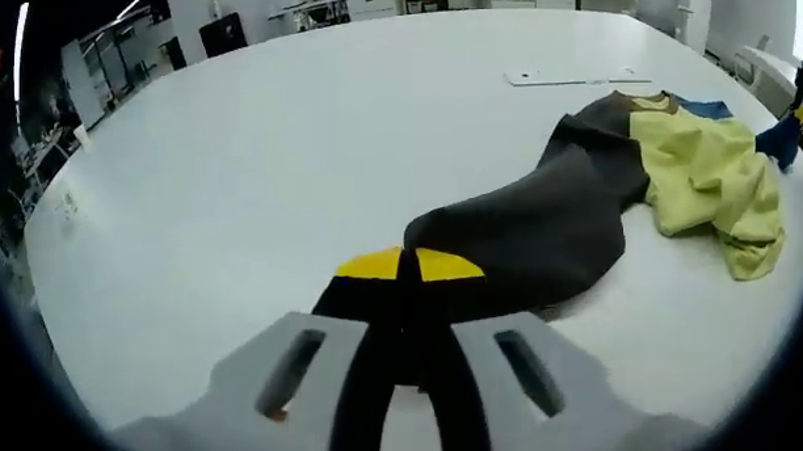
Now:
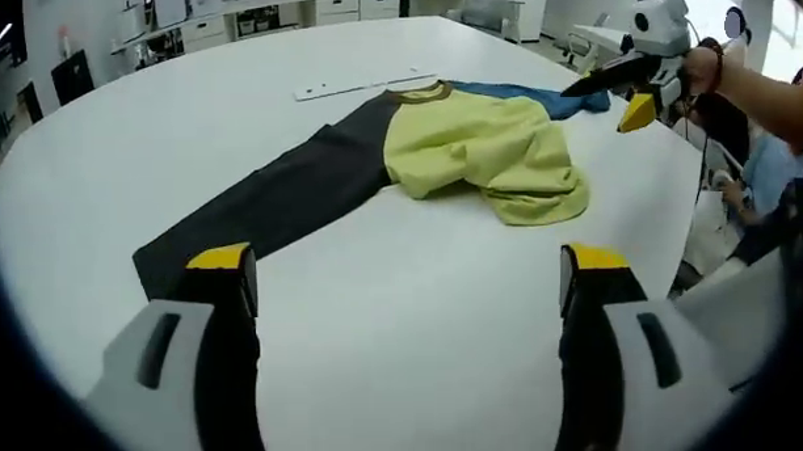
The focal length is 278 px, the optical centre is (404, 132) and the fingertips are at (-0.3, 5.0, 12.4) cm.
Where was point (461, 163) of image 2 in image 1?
[714, 198]
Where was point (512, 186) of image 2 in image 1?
[748, 235]
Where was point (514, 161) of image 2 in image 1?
[749, 201]
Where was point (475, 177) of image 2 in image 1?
[724, 220]
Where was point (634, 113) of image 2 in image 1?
out of view
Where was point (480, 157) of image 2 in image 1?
[732, 195]
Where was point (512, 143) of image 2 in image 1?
[751, 178]
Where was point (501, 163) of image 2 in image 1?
[744, 202]
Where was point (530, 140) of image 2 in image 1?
[760, 176]
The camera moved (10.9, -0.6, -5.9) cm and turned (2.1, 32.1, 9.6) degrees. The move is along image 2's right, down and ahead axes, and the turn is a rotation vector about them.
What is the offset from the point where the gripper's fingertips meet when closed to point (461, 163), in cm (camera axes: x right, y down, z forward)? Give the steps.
Match in image 1: (714, 198)
Lens distortion: too large to triangulate
Depth ≈ 29.2 cm
Right of the camera = (x - centre x) · depth / focal length = (461 - 404) · 29.2 / 278 = 6.0 cm
Down from the camera = (y - centre y) · depth / focal length = (163 - 132) · 29.2 / 278 = 3.3 cm
Offset = (right, down, depth) - fingertips = (6.0, 3.3, 29.2) - (-0.3, 5.0, 12.4) = (6.3, -1.7, 16.8) cm
Between the fingers? no
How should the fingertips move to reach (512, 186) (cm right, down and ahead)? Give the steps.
Match in image 1: (748, 235)
Lens distortion: too large to triangulate
Depth ≈ 27.0 cm
Right of the camera ≈ 11.2 cm
Down from the camera ≈ 5.6 cm
Offset = (right, down, depth) - fingertips = (11.2, 5.6, 27.0) - (-0.3, 5.0, 12.4) = (11.5, 0.6, 14.6) cm
Between the fingers? no
